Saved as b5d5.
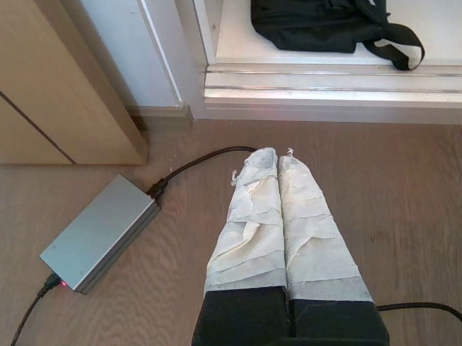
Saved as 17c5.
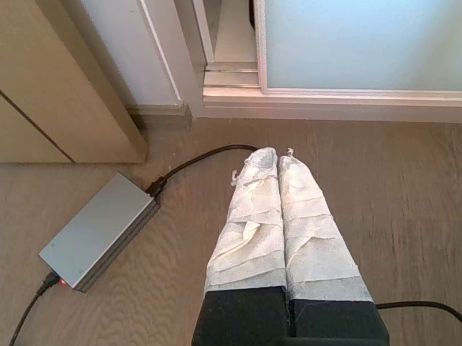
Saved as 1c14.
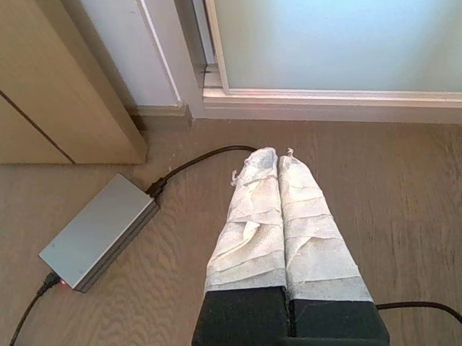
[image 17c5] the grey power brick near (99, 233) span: 21.9 centimeters
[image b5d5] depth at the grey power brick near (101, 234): 71.1 centimeters
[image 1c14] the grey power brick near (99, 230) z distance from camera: 71.8 centimeters
